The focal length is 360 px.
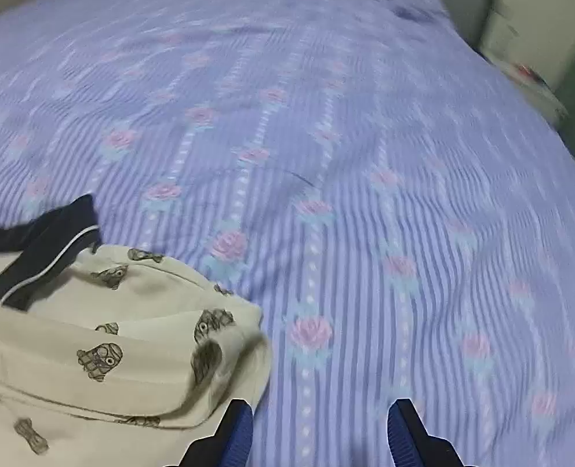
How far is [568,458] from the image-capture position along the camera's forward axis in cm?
13.9

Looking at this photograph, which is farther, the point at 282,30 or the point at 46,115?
the point at 282,30

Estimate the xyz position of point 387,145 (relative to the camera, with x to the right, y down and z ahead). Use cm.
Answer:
(8.4, -7.9, 29.5)

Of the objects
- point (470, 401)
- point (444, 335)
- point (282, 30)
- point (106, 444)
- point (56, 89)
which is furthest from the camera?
point (282, 30)

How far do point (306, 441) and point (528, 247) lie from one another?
242mm

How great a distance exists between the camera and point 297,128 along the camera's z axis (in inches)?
11.10

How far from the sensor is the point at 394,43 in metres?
0.56

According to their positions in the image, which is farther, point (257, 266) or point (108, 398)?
point (257, 266)

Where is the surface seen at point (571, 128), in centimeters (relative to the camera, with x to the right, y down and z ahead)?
(134.1, -61.5, 129.8)

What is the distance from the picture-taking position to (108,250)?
7.11 inches

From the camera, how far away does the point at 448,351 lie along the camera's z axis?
0.578 ft

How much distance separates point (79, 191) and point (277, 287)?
0.15 metres

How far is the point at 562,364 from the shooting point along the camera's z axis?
0.18 metres

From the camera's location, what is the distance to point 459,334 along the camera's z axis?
0.18 m

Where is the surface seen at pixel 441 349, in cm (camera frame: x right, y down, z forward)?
(8.6, 6.2, 17.7)

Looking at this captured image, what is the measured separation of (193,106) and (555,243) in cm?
34.9

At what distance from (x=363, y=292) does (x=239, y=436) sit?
119 mm

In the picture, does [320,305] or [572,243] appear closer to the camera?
[320,305]

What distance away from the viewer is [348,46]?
1.510ft

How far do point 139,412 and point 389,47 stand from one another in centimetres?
59.6

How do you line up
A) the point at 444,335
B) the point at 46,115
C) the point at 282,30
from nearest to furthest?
the point at 444,335
the point at 46,115
the point at 282,30

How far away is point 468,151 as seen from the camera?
335mm

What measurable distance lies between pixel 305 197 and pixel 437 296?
103mm
